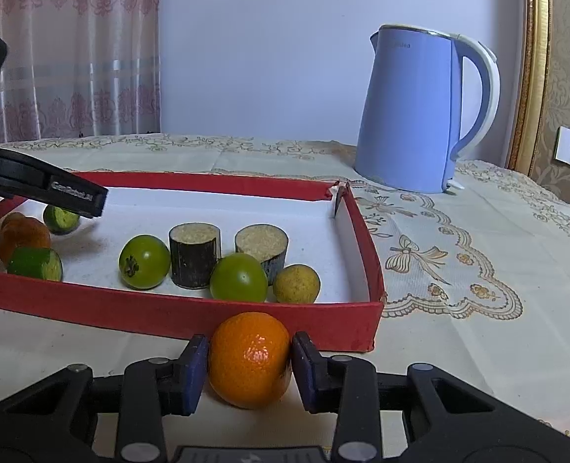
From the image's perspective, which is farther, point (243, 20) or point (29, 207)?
point (243, 20)

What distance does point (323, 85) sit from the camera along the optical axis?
111.0 cm

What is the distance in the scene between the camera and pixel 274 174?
48.1cm

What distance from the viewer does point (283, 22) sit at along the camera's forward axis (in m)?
1.062

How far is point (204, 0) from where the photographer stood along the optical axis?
1.109 m

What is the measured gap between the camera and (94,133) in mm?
1167

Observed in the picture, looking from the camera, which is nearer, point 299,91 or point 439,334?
point 439,334

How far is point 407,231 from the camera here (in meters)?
0.362

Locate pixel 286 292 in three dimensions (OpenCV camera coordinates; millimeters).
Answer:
(1, 36, 216)

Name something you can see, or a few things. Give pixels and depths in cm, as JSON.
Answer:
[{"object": "orange", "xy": [23, 235], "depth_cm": 22.2}, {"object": "small yellow fruit", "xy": [296, 284], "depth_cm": 21.6}, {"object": "blue kettle", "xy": [416, 109], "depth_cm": 45.8}]

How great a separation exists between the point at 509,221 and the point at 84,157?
0.632m

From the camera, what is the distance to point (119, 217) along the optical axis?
1.057 feet

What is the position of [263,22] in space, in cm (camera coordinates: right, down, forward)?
(-5.6, -69.3, 108.2)

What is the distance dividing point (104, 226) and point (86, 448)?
0.288 metres

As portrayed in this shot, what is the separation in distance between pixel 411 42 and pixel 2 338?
1.746ft

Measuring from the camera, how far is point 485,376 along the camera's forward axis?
0.185 m

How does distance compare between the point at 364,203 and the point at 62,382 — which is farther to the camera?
the point at 364,203

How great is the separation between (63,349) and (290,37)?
1.149m
